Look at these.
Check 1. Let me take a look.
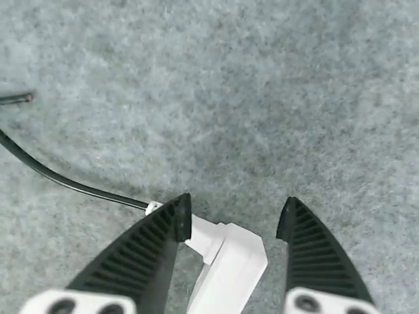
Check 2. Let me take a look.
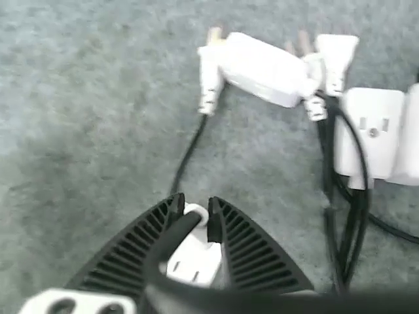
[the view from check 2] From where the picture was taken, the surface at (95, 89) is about 8in away.
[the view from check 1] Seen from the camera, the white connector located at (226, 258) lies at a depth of 5in.
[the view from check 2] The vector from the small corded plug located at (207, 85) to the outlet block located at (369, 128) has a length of 4in.
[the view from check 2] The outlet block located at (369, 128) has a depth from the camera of 7in.
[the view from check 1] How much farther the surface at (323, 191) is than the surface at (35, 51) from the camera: 1in.
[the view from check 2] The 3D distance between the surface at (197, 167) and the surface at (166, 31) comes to 4in.
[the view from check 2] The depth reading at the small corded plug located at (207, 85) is 7in.
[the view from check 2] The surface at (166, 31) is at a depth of 8in.
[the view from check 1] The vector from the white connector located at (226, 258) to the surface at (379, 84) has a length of 4in.
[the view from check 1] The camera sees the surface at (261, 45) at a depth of 5in.
